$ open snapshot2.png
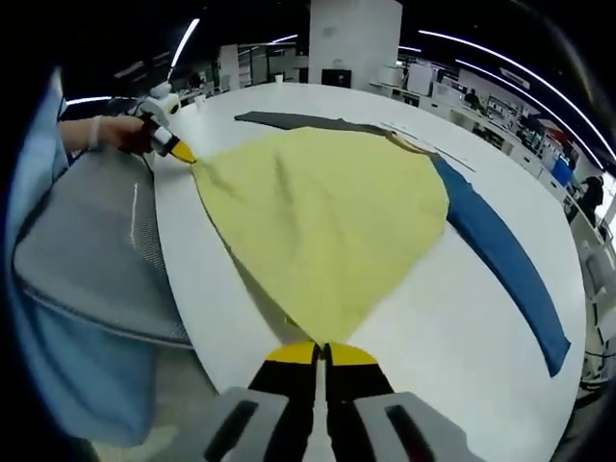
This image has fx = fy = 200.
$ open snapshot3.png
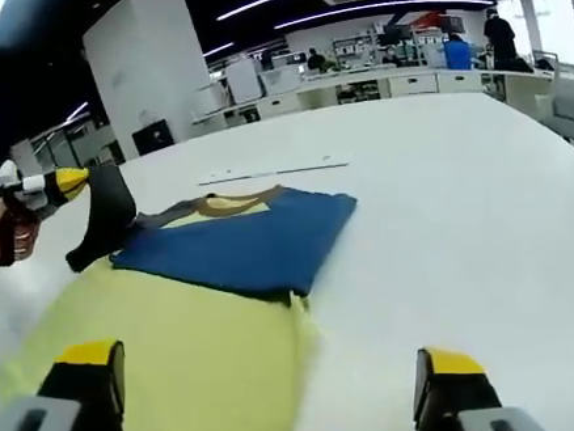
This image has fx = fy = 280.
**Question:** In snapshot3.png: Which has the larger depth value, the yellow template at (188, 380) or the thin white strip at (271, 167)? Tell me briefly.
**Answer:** Looks like the thin white strip.

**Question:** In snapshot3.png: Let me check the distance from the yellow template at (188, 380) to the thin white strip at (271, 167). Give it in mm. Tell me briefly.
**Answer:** roughly 394 millimetres

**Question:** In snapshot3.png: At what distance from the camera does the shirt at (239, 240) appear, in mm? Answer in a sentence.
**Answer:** It's roughly 289 millimetres from the lens.

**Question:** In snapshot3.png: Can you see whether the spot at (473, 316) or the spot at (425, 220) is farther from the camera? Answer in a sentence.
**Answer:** The farther one is the spot at (425, 220).

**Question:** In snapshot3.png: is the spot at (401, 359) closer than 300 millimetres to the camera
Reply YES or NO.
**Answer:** YES

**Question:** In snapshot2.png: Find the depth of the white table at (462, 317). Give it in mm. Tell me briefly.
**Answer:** 140 millimetres, roughly.

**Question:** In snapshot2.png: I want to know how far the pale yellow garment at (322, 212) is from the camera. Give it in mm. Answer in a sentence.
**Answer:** The depth is 212 millimetres.

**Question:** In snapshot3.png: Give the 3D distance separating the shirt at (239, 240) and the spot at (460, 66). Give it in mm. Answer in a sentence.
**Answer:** I get 2423 millimetres.

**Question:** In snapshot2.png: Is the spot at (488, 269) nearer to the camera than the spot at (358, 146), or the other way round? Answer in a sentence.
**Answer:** The spot at (488, 269) is nearer the lens.

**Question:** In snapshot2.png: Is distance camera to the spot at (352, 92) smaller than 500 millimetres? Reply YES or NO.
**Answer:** NO

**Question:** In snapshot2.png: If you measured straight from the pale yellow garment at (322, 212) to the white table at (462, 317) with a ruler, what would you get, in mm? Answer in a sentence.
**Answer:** It comes to 174 millimetres.

